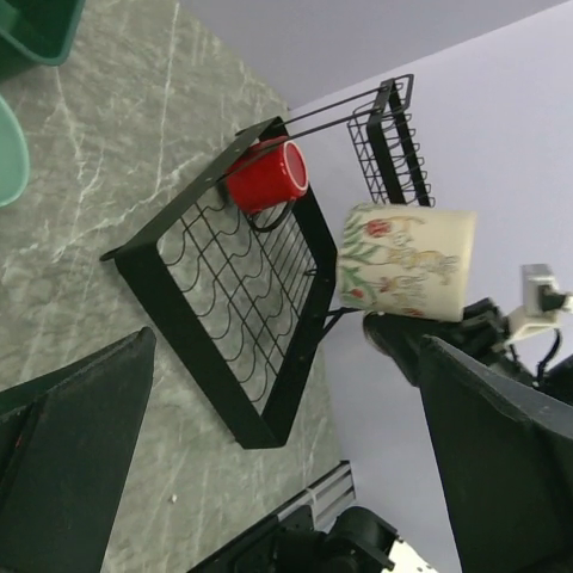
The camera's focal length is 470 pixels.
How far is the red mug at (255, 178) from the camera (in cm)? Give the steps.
True size ≈ 10.6 cm
Edges: (228, 188), (303, 162)
Apparent size = √((303 - 228)² + (188 - 162)²) = 79 px
Distance = focal length · true size / apparent size = 470 · 10.6 / 79 = 63.1 cm
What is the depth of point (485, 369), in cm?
11.3
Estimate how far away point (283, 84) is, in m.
0.881
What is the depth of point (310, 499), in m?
0.706
